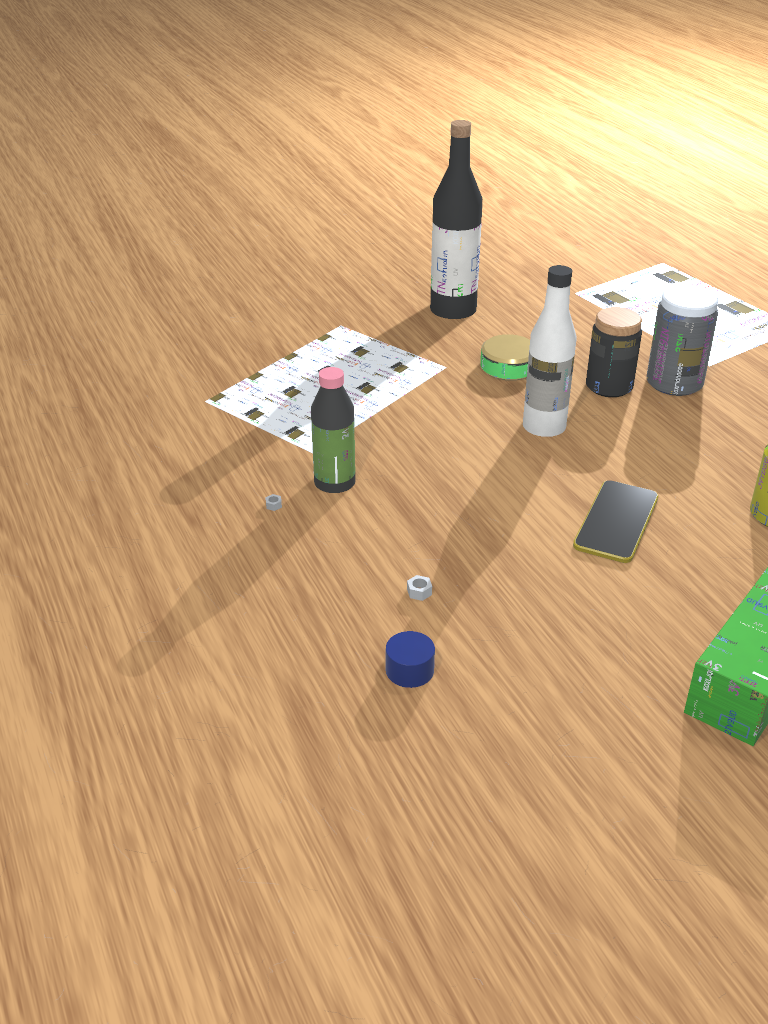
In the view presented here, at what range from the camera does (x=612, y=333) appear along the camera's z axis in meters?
1.538

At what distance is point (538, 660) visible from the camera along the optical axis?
117.8 cm

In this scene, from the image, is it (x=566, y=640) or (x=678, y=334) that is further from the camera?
(x=678, y=334)

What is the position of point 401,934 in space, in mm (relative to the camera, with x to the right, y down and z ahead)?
(15, 350, 923)

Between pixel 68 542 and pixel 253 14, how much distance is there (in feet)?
8.330

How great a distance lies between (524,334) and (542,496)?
1.409 ft

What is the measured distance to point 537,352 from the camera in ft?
4.764

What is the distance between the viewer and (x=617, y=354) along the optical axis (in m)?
1.552

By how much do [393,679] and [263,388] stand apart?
617 millimetres

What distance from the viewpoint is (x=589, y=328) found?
176.8 cm

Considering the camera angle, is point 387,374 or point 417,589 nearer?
point 417,589

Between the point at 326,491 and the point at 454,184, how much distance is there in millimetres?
561

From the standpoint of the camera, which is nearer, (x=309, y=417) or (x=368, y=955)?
(x=368, y=955)

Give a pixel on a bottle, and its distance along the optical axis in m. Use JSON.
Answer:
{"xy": [551, 359], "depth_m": 1.447}

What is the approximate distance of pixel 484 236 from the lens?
205.2 centimetres

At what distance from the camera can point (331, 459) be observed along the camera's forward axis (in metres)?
1.384

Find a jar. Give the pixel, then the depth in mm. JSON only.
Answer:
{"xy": [614, 352], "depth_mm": 1551}

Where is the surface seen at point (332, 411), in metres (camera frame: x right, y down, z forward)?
(-0.062, -0.122, 1.346)

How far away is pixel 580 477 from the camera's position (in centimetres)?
144.3
